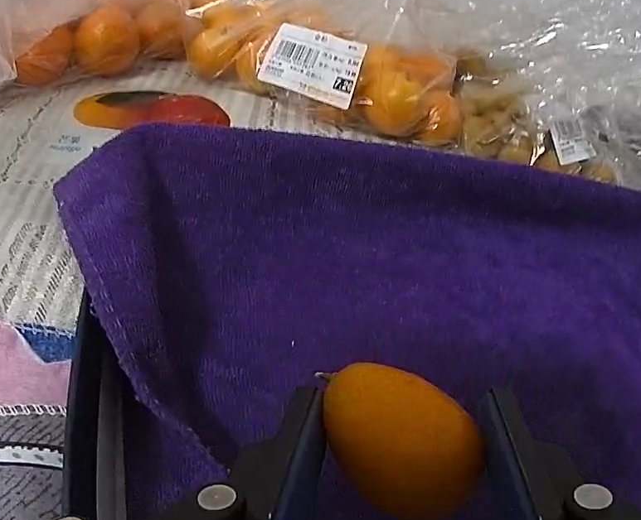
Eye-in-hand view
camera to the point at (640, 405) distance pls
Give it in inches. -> Approximately 6.9 in
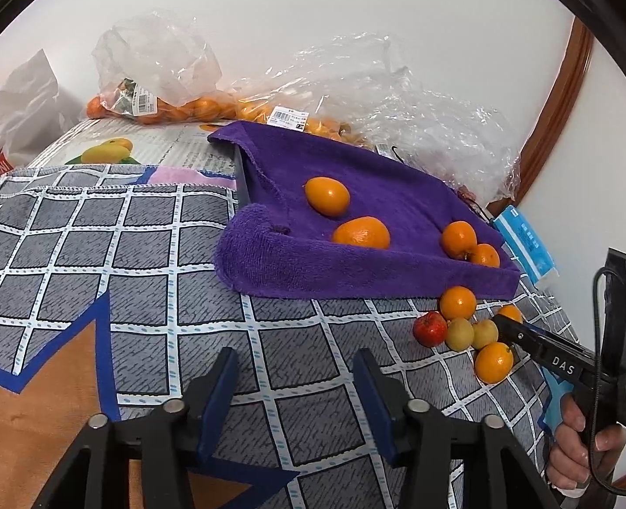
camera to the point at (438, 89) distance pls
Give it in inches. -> Approximately 17.5 in
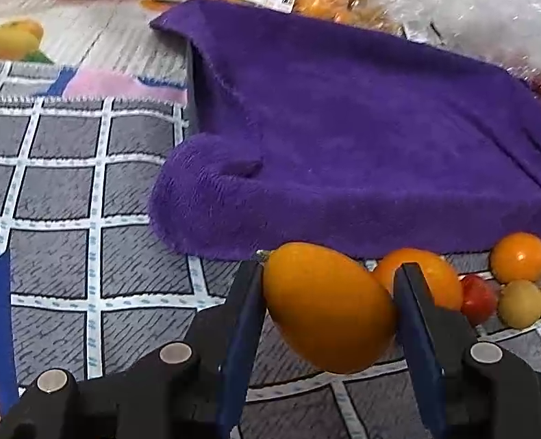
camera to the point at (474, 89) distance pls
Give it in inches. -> Approximately 14.4 in
